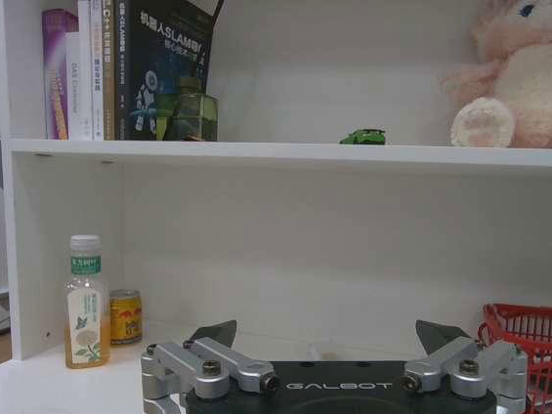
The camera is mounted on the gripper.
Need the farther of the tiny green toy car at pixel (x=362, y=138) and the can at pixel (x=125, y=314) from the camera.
The can.
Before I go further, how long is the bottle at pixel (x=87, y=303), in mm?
Around 207 millimeters.
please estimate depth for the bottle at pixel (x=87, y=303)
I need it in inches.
Around 22.8 inches.
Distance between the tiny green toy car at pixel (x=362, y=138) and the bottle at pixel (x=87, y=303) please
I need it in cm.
Around 47.1 centimeters.
